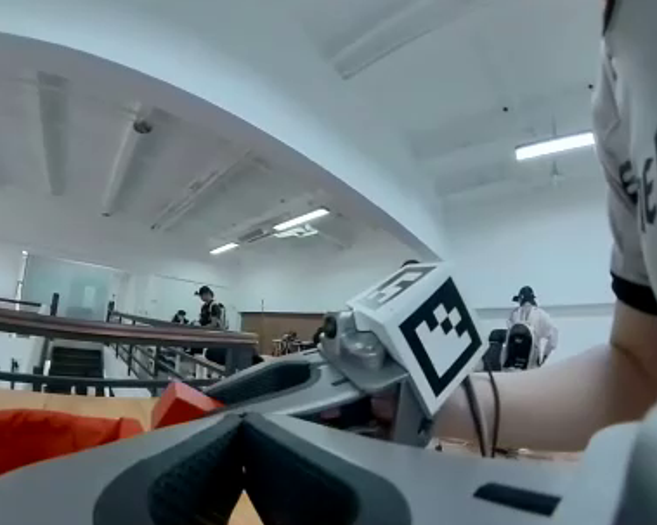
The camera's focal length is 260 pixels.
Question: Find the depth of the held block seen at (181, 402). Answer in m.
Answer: 0.123

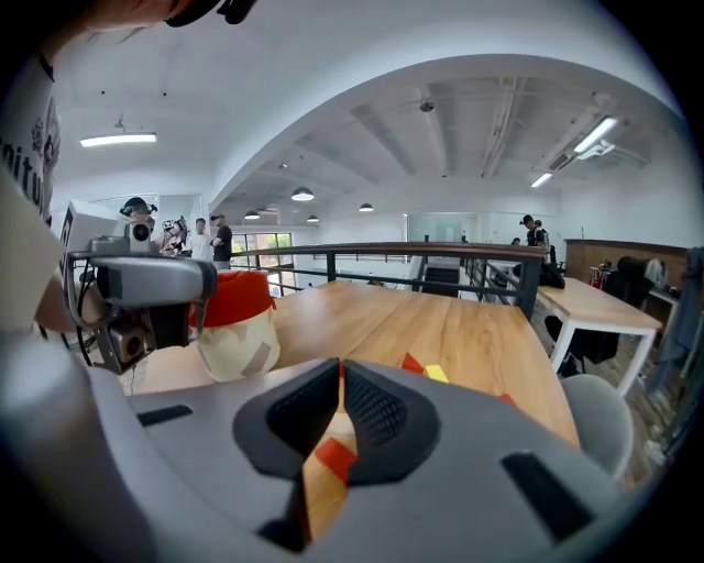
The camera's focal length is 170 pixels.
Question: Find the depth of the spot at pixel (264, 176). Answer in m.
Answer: 3.864

